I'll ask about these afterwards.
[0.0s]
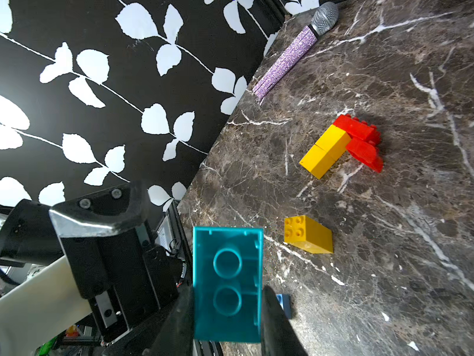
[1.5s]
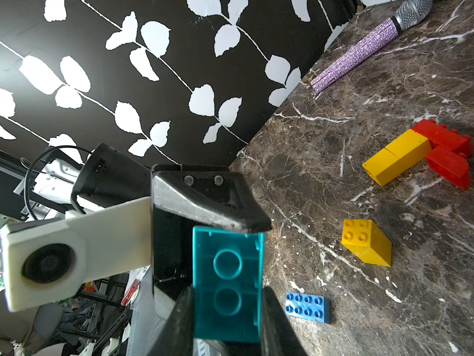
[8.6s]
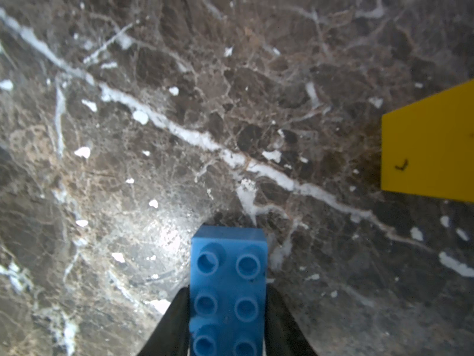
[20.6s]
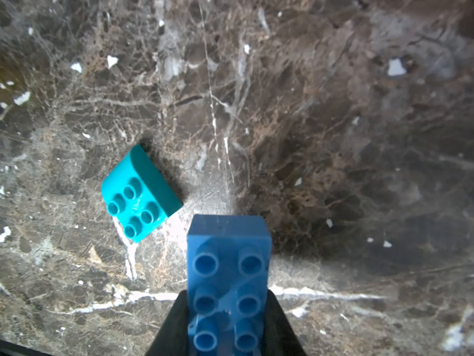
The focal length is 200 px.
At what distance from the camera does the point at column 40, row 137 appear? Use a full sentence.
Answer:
From where the picture was taken, the point at column 40, row 137 is about 143 millimeters away.
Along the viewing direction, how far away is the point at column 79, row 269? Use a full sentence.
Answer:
The depth of the point at column 79, row 269 is 166 millimeters.
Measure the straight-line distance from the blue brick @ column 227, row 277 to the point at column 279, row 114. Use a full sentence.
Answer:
The distance from the blue brick @ column 227, row 277 to the point at column 279, row 114 is 78 millimeters.
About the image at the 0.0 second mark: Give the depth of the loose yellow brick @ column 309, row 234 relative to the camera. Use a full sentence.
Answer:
The loose yellow brick @ column 309, row 234 has a depth from the camera of 261 millimeters.
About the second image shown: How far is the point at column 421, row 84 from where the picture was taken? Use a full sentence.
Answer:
The distance between the lens and the point at column 421, row 84 is 375 millimeters.
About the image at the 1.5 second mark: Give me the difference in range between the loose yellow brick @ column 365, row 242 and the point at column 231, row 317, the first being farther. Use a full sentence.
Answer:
Measured from the camera, the loose yellow brick @ column 365, row 242 sits behind the point at column 231, row 317 by 157 millimeters.
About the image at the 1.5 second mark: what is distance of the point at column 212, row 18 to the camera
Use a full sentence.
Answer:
Measured from the camera, the point at column 212, row 18 is 575 millimeters away.
